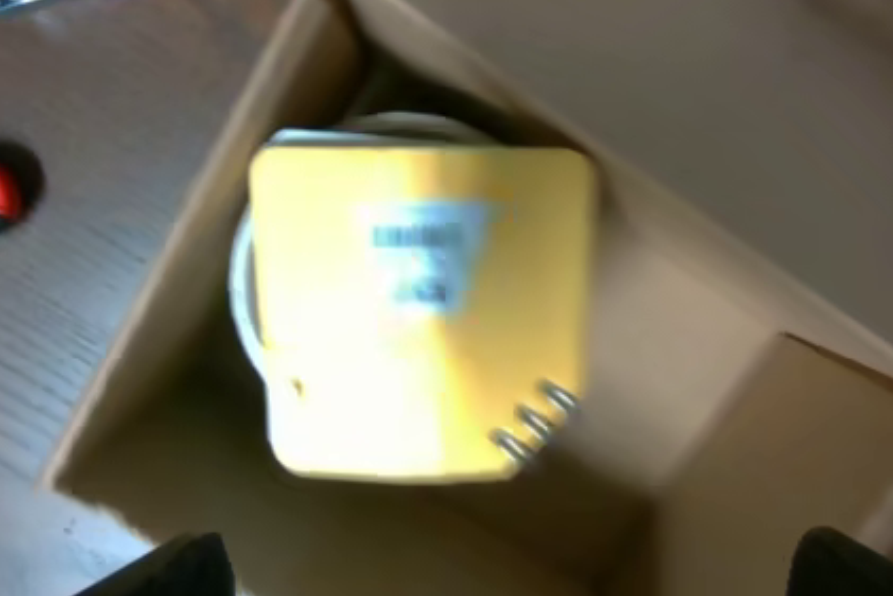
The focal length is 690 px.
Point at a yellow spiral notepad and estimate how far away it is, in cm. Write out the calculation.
Location: (421, 240)
Endpoints: (423, 147), (423, 480)
Apparent size = 480 - 147 = 333 px
Physical size ~ 8.2 cm
Depth = focal length * physical size / apparent size = 690 * 8.2 / 333 = 17.0 cm
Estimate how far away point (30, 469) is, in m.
0.259
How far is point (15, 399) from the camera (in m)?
0.253
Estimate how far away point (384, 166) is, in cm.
15.5
